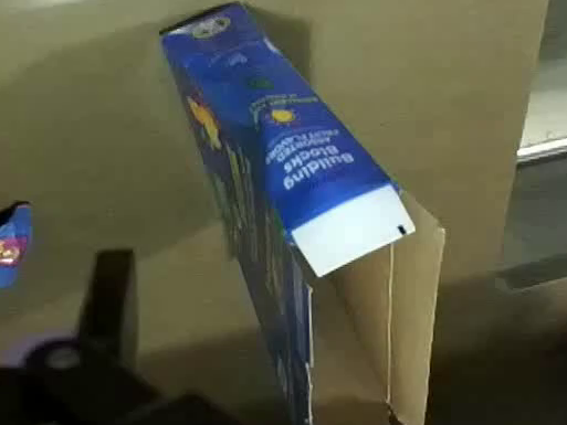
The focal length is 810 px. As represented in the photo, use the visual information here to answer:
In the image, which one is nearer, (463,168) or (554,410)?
(463,168)

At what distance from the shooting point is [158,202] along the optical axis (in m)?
0.62

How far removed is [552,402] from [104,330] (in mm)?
919

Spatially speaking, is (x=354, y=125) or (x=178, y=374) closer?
(x=354, y=125)

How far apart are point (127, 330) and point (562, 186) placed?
882 mm

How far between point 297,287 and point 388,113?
29.1 cm

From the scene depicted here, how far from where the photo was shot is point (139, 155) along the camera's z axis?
58.4 centimetres

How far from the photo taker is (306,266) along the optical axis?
366mm

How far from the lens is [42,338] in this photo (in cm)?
67.1

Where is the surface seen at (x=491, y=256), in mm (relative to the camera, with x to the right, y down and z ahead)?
(193, 41, 783)

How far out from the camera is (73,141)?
0.56 metres

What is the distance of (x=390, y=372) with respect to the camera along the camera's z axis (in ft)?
1.53

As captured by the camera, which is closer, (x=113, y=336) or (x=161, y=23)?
(x=113, y=336)

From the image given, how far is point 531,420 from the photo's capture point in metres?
0.94

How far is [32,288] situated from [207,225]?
14.9 cm

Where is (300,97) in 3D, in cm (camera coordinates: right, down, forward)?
(0.8, -6.1, 43.2)

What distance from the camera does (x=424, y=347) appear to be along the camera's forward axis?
410 millimetres

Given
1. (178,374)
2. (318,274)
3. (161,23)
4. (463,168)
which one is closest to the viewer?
(318,274)

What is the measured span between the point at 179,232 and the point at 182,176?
0.182 ft

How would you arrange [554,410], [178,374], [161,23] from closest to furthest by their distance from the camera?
[161,23]
[178,374]
[554,410]

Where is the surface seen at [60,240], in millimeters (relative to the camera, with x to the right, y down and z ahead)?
(-172, 21, 612)

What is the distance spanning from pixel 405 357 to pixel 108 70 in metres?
0.27

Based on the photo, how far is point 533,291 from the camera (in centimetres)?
83.7
